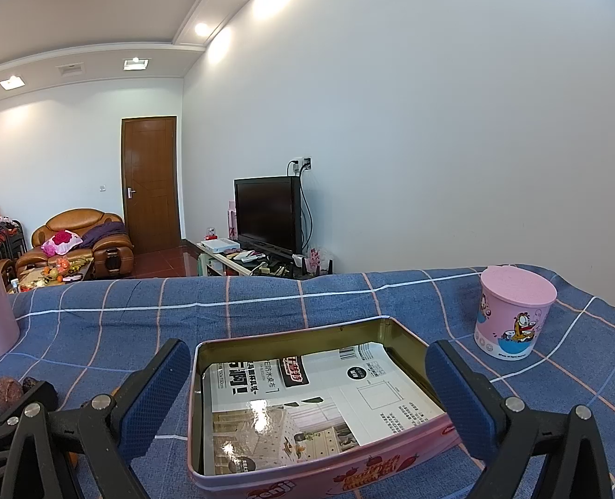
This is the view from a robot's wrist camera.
Distance of the surface at (490, 259) from the lens?
(A) 908 millimetres
(B) 1308 millimetres
Answer: (A) 908 millimetres
Distance of the surface at (77, 141) from the lens?
(A) 4411 millimetres
(B) 1877 millimetres
(C) 2878 millimetres
(D) 1224 millimetres
Answer: (C) 2878 millimetres
Distance of the surface at (330, 92) from the lens?
(A) 1423 millimetres
(B) 895 millimetres
Answer: (A) 1423 millimetres
Distance of the surface at (166, 104) from the lens?
(A) 13699 millimetres
(B) 7061 millimetres
(C) 3639 millimetres
(D) 26579 millimetres
Answer: (C) 3639 millimetres
Distance of the surface at (494, 59) from the lens?
(A) 2510 millimetres
(B) 712 millimetres
(C) 4713 millimetres
(D) 1336 millimetres
Answer: (B) 712 millimetres
